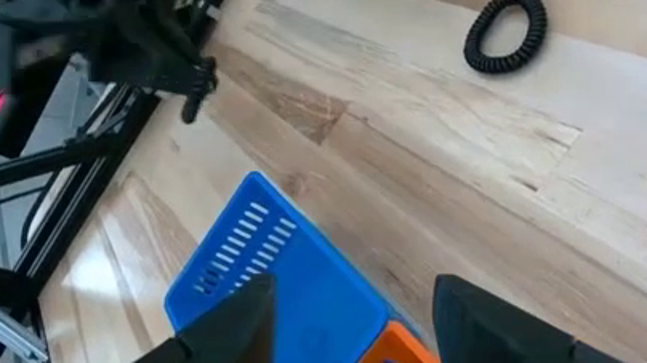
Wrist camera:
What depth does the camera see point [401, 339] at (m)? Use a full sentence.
The camera sees point [401, 339] at a depth of 0.227 m.
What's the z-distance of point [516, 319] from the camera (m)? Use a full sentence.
Looking through the camera, point [516, 319] is about 0.082 m away.
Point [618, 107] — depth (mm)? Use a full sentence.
The camera sees point [618, 107] at a depth of 260 mm.
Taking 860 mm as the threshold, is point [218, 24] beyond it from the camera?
No
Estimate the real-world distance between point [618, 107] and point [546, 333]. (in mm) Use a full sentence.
The 3D distance between point [618, 107] and point [546, 333] comes to 223 mm.
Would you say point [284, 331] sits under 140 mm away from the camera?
No
